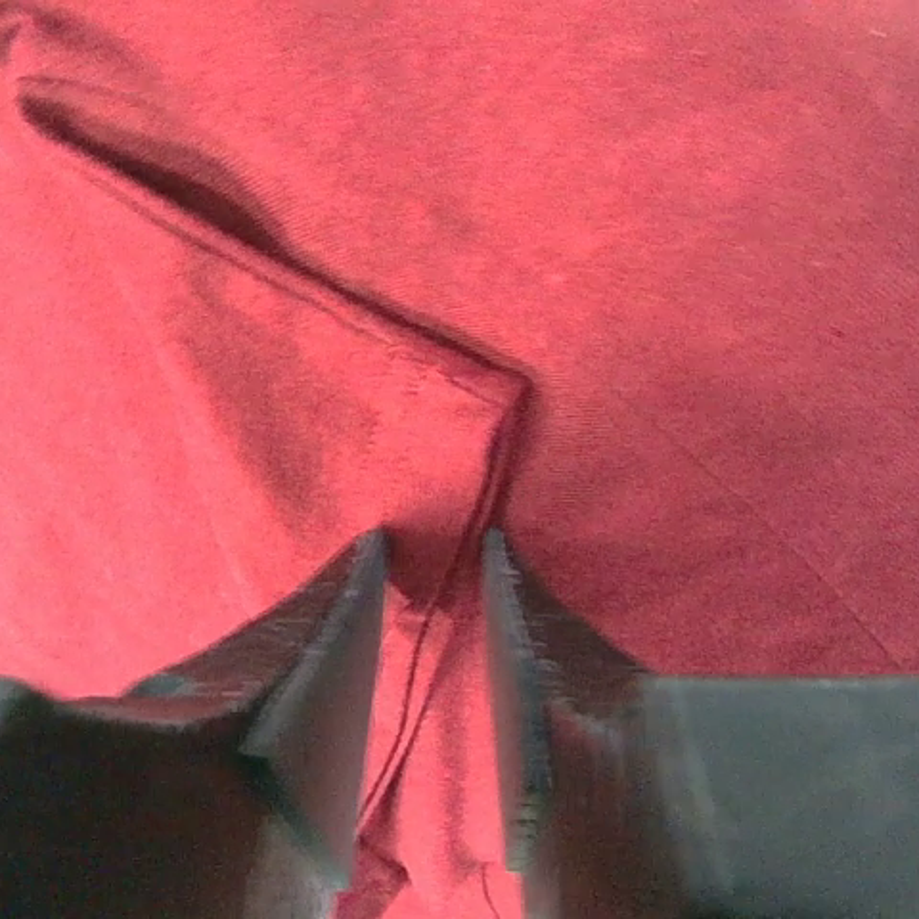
- TCP lateral offset to the red cloth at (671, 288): 0.036 m right
- approach-axis distance from the jaw tips to the red cloth: 0.006 m
